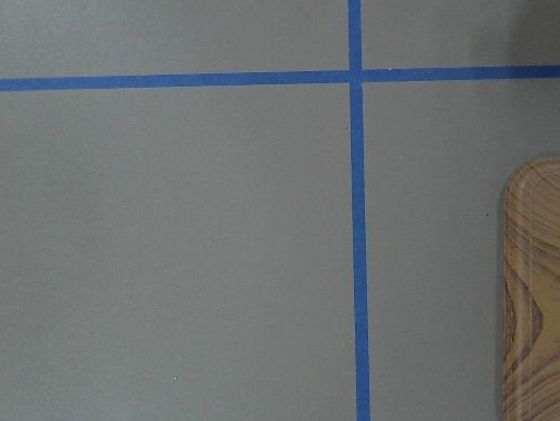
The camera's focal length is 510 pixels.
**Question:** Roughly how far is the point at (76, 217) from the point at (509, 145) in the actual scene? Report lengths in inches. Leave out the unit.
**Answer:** 13.4

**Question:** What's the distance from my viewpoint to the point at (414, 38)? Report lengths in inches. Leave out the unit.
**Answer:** 15.5

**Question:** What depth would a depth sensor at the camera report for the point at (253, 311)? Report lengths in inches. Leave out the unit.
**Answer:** 15.4

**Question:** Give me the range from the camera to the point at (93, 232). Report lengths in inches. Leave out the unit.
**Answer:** 16.0

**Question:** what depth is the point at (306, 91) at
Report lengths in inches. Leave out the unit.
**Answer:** 15.7

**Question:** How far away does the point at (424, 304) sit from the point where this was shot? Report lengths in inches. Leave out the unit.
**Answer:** 15.0

